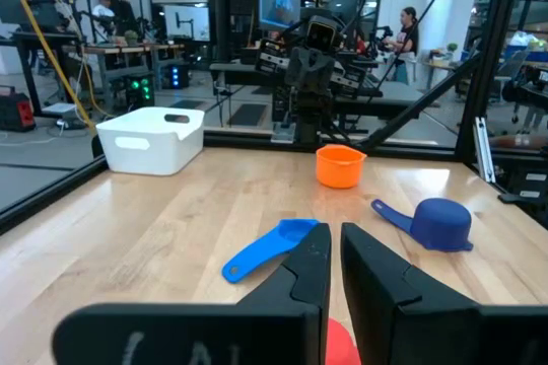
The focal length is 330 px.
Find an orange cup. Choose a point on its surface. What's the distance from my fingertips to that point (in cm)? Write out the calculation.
Where the fingertips would meet: pixel (333, 242), depth ≈ 11.0 cm
Orange cup: pixel (340, 165), depth ≈ 56.0 cm
Ahead = object depth − fingertip depth = 56.0 − 11.0 = 45.0 cm
Right of the fingertips ≈ 5.3 cm
Down from the fingertips ≈ -5.2 cm
Total distance = √(ahead² + right² + down²) = √(45.0² + 5.3² + (-5.2)²) = 45.6 cm
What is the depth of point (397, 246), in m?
0.42
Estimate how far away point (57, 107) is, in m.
3.80
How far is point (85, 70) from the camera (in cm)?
401.4
